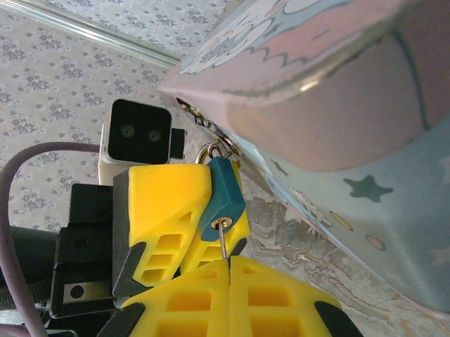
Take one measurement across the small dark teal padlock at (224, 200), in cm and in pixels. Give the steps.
True size: about 1.4 cm
Opposite edges: (210, 198), (245, 204)
Apparent size = sqrt((245 - 210)^2 + (204 - 198)^2) = 36 px
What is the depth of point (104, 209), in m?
0.155
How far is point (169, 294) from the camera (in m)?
0.069
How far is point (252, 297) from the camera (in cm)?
7.1
